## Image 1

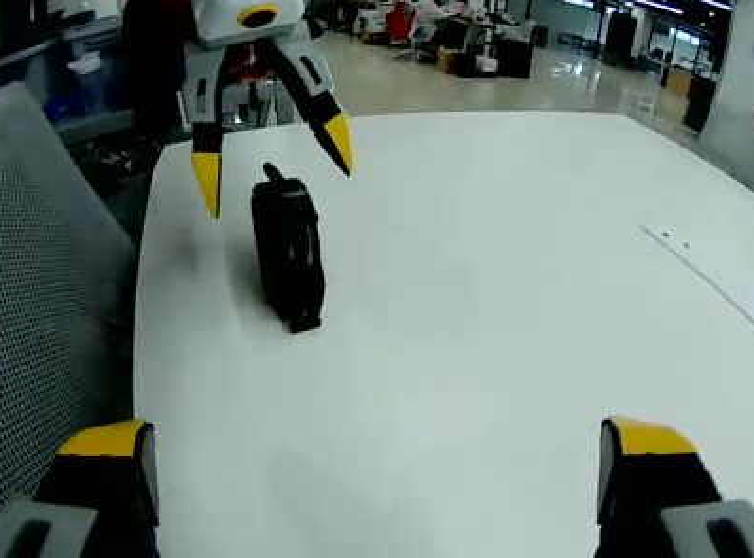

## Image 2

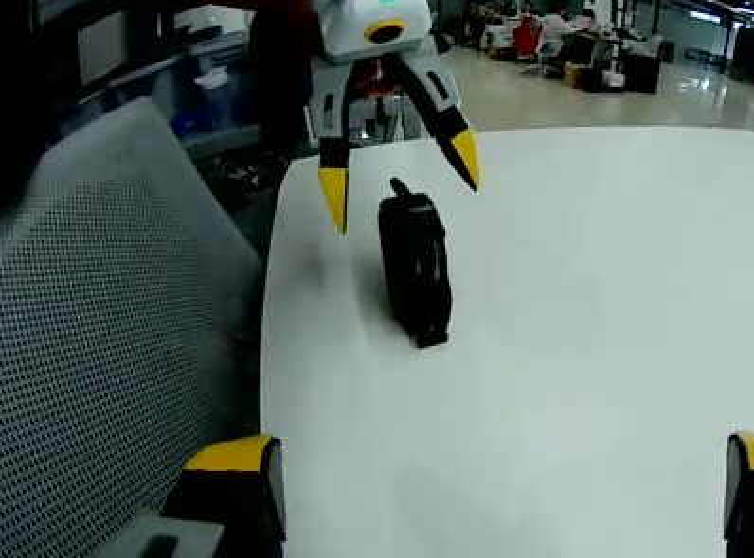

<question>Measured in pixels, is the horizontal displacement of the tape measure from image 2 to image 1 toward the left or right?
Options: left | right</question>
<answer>left</answer>
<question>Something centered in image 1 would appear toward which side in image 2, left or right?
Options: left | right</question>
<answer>right</answer>
